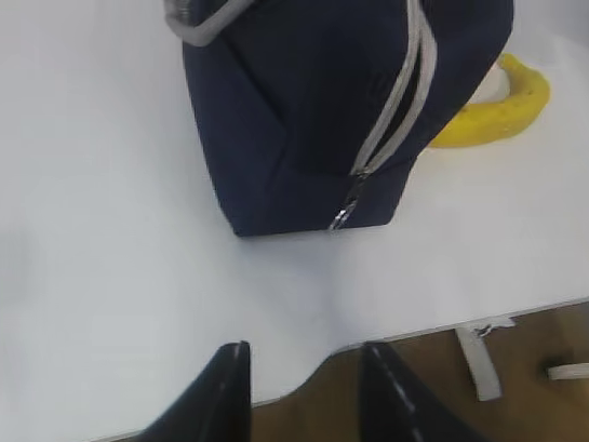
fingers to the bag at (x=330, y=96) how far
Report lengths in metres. Looks like 0.208 m.
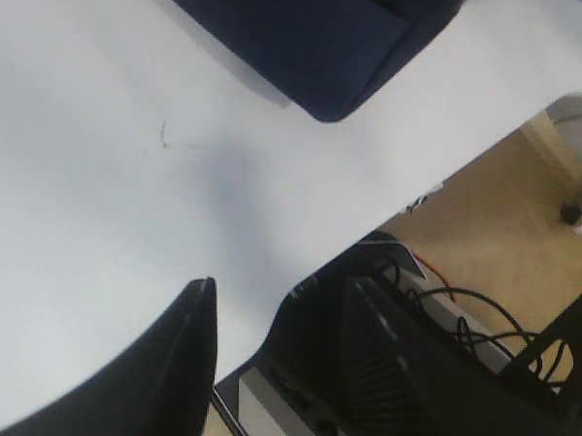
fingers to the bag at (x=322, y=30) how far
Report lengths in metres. Looks like 0.181 m.
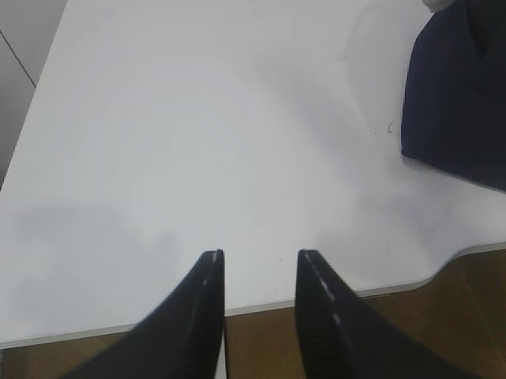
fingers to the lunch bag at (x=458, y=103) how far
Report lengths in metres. Looks like 0.324 m.
